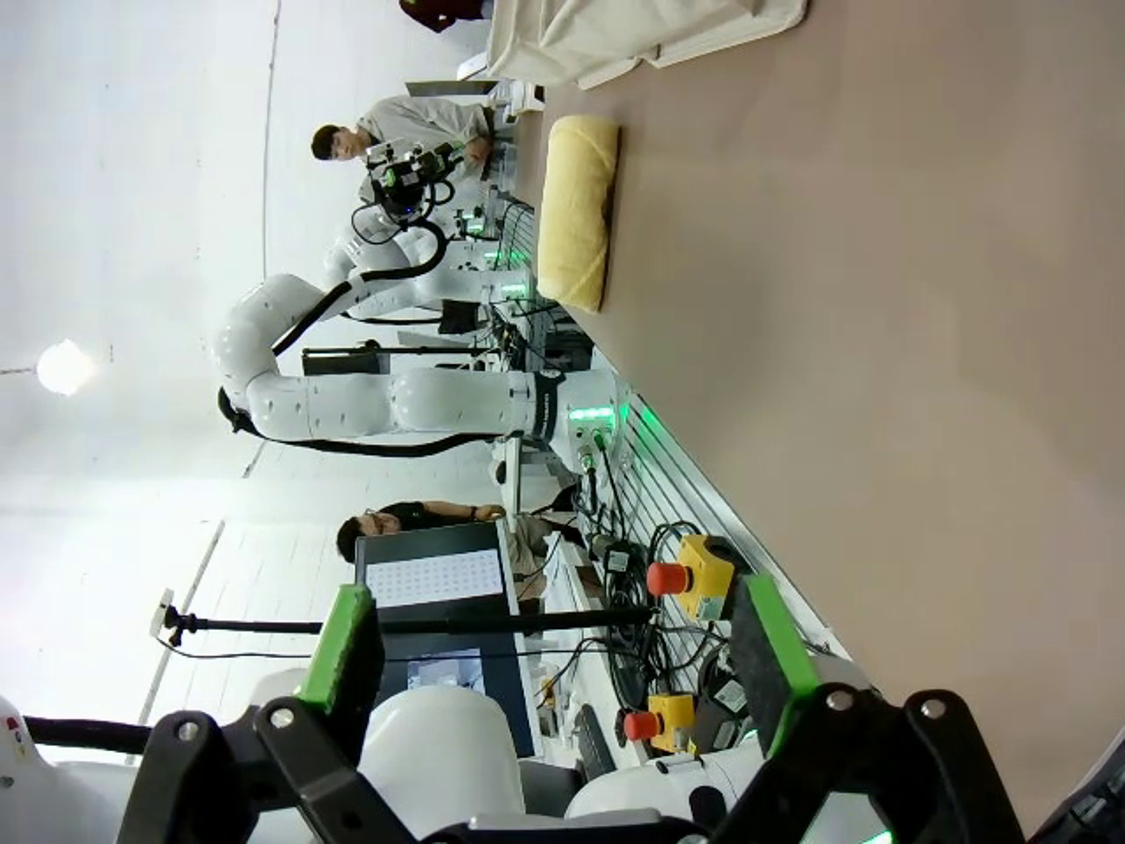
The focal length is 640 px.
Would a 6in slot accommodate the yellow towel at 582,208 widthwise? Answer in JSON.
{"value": true}
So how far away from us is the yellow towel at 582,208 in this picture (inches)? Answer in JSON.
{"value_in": 26.5}
